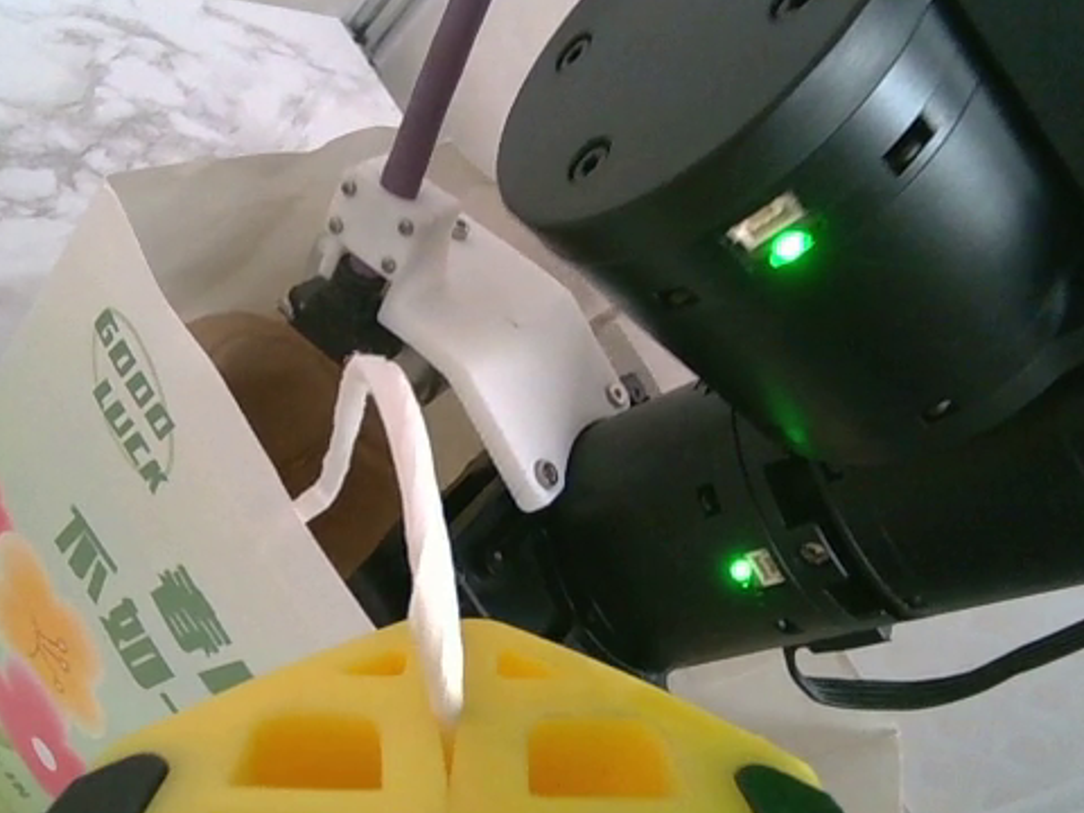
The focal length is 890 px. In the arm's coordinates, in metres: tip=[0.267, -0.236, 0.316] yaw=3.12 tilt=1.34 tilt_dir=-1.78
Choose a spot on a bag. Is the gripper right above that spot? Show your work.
Bag: at (98, 534)
Going straight down, the gripper lands: below the image
Gap right in the image: about -0.016 m
Gap up in the image: about 0.070 m
Image right, in the arm's axes = (cos(yaw), sin(yaw)) = (cos(3.12), sin(3.12)) = (-1.000, 0.022)
Image up, in the arm's axes = (-sin(yaw), cos(yaw)) = (-0.022, -1.000)
Move = gap right * image right + gap up * image up = -0.016 * (-1.000, 0.022) + 0.070 * (-0.022, -1.000) = (0.014, -0.070) m
Target = tip + move = (0.267, -0.236) + (0.014, -0.070) = (0.281, -0.306) m
Distance to move = sqrt(0.014^2 + (-0.070)^2) = 0.071 m
Lined up (within 0.02 m)? 0.071 >= 0.02, so no
